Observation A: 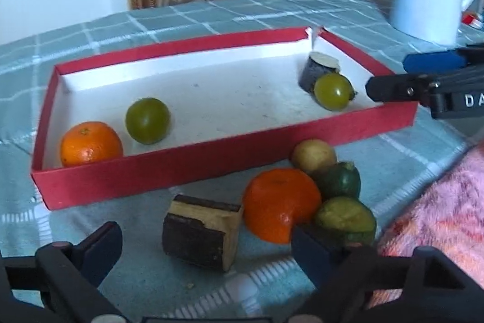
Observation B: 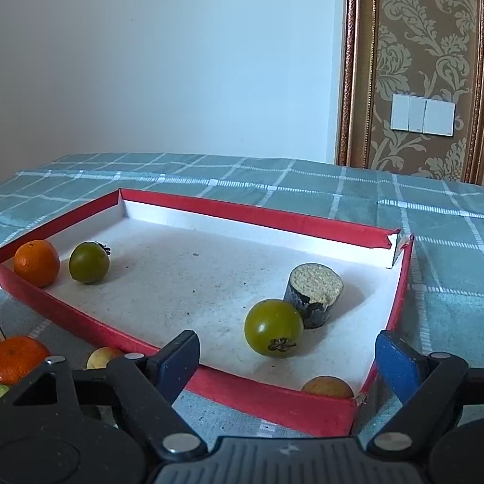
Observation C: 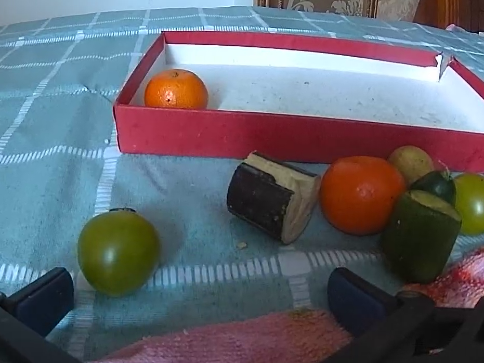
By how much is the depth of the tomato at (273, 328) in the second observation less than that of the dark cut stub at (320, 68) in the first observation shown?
0.10 meters
